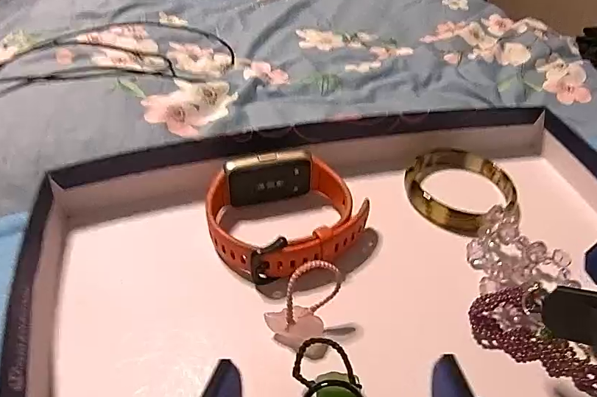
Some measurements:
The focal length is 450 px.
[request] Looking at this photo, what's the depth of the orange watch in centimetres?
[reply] 21.3
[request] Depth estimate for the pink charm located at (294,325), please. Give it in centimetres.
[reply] 16.3
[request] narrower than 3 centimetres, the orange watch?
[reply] No
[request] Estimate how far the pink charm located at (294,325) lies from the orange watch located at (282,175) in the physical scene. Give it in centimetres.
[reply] 8.1
